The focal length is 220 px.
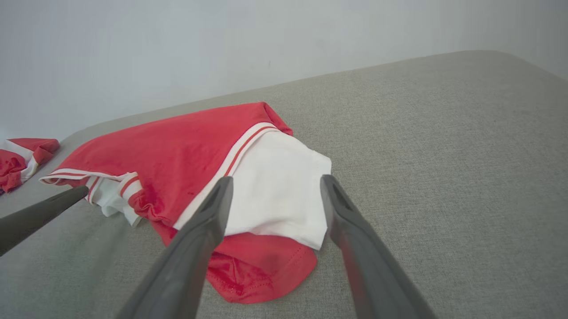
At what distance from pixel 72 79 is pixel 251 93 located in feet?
2.075

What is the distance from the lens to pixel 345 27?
51.1 cm

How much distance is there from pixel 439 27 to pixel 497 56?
0.184 m

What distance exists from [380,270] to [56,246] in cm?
36.5

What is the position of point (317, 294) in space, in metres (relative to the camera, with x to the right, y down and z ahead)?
(0.025, 0.089, 0.161)

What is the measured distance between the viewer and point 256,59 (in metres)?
0.576

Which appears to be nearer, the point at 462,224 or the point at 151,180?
the point at 462,224

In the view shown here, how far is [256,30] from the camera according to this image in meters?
0.530

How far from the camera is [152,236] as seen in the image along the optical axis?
22.7cm

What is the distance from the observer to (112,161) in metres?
0.249

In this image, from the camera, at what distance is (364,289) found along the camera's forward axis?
0.062 metres

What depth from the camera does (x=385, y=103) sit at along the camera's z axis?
29.4 centimetres

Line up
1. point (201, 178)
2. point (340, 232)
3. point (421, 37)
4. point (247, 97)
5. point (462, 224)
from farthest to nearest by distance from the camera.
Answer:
1. point (421, 37)
2. point (247, 97)
3. point (201, 178)
4. point (462, 224)
5. point (340, 232)

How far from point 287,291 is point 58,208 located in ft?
0.719

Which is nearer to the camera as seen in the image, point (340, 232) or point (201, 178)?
point (340, 232)

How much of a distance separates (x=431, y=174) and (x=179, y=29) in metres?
0.642

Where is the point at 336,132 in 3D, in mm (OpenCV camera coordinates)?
(64, -53, 269)

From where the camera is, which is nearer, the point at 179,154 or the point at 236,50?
the point at 179,154

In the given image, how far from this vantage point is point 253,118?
0.778ft

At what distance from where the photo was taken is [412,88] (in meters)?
0.309

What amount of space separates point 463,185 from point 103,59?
86.1 cm

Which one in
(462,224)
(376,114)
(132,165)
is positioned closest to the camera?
(462,224)

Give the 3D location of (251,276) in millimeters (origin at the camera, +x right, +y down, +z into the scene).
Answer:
(-26, 81, 175)
